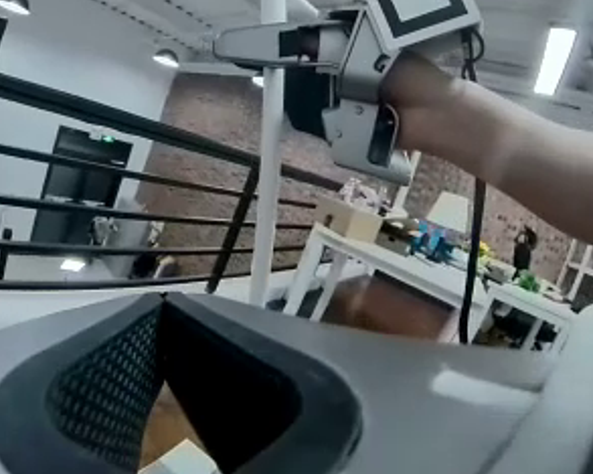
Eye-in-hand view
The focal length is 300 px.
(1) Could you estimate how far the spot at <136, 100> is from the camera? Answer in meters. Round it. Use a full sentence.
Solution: From the viewpoint of this photo, the spot at <136, 100> is 5.54 meters away.
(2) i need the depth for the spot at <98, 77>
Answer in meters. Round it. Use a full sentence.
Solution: The camera sees the spot at <98, 77> at a depth of 4.54 meters.
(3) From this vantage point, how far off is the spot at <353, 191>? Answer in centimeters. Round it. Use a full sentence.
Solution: The z-distance from the camera to the spot at <353, 191> is 239 centimeters.
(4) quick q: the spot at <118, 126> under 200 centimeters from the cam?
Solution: yes
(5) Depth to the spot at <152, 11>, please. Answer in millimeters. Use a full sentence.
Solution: From the lens, the spot at <152, 11> is about 3495 millimeters away.
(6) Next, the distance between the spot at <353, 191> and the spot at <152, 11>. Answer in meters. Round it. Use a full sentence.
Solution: Measured in 3D, the distance from the spot at <353, 191> to the spot at <152, 11> is 4.08 meters.
